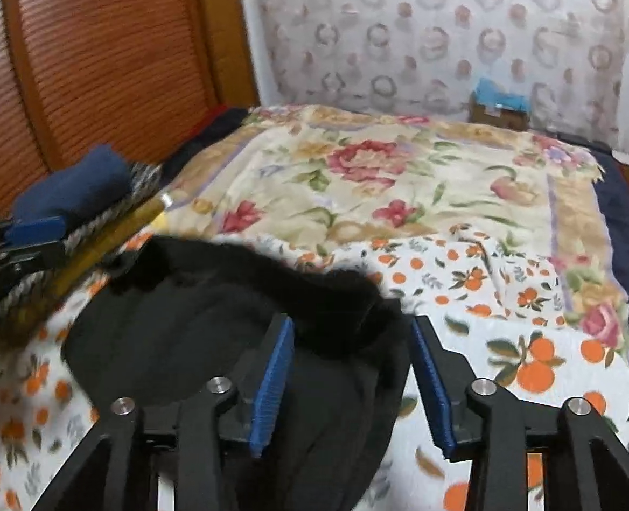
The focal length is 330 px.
In this photo, of the spot at pixel 166,421 and the spot at pixel 120,295, the more distant one is the spot at pixel 120,295.
Of the spot at pixel 180,116 and the spot at pixel 233,96, the one nearer the lens is the spot at pixel 180,116.
In this image, the depth of the spot at pixel 284,158 is roughly 105.6 centimeters.
The vector from the spot at pixel 174,245 to the spot at pixel 120,295 has a length of 6.7 centimeters.
The z-distance from the camera to the spot at pixel 224,165 is 100.4 centimeters.
The spot at pixel 166,421 and the spot at pixel 233,96 are 218.2 centimeters apart.
